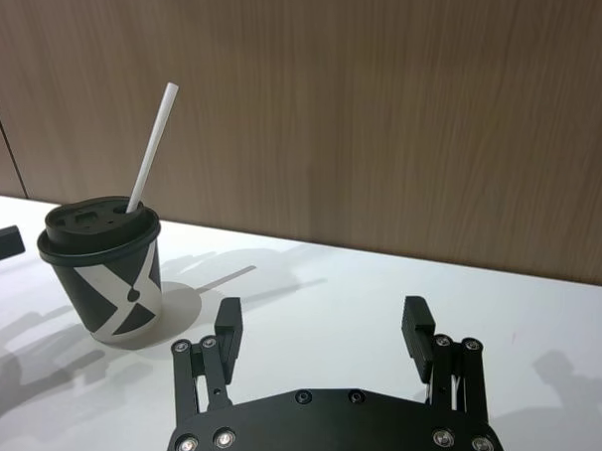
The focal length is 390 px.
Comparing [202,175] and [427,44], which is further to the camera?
[202,175]

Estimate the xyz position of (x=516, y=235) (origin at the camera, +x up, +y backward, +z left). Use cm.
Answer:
(-1.0, -39.0, -21.5)

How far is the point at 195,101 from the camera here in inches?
17.05

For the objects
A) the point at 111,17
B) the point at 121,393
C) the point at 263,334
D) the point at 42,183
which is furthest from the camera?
the point at 42,183

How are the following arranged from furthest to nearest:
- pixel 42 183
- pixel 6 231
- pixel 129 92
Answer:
pixel 42 183, pixel 129 92, pixel 6 231

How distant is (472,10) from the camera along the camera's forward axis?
313 mm

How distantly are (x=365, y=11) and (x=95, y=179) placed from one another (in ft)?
1.348

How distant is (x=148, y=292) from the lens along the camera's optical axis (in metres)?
0.317

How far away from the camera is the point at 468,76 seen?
0.337 metres

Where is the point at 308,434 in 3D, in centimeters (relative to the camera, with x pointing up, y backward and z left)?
(-5.7, -10.5, -0.2)

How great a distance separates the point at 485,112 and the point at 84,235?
34.2 centimetres

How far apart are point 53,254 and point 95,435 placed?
126 mm

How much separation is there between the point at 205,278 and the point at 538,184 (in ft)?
1.107

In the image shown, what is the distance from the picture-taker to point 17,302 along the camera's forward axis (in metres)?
0.375

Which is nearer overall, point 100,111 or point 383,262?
point 383,262

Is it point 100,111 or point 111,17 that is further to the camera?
point 100,111

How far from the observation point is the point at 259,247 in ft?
1.519

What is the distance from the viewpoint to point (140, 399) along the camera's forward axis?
0.907 feet

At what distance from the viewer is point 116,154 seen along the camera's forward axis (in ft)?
1.652

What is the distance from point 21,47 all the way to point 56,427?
0.449m

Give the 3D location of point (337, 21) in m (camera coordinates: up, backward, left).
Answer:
(0.183, -0.349, -0.032)

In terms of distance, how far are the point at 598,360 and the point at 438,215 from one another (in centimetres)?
17.9

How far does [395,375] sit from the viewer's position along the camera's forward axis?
0.296 metres
